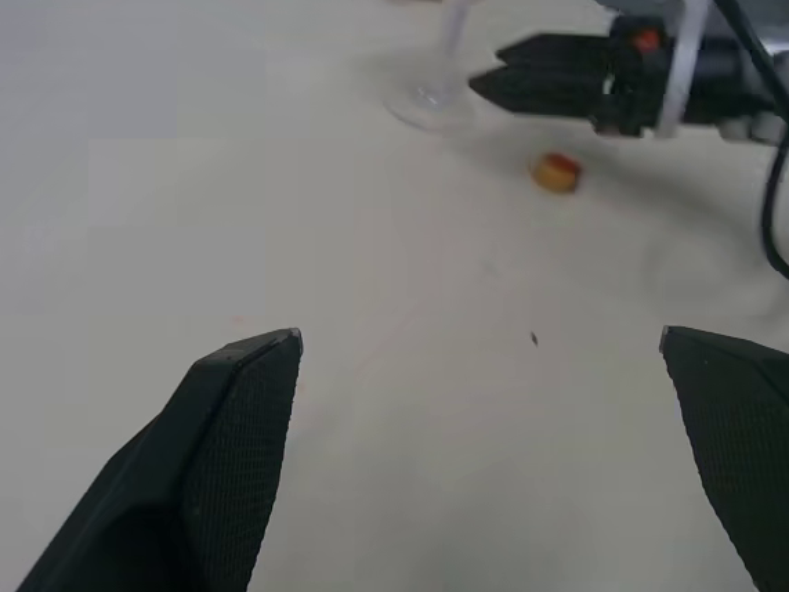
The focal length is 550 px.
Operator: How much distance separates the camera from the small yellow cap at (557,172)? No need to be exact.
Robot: approx. 34 centimeters
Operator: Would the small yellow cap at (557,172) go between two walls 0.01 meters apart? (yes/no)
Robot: no
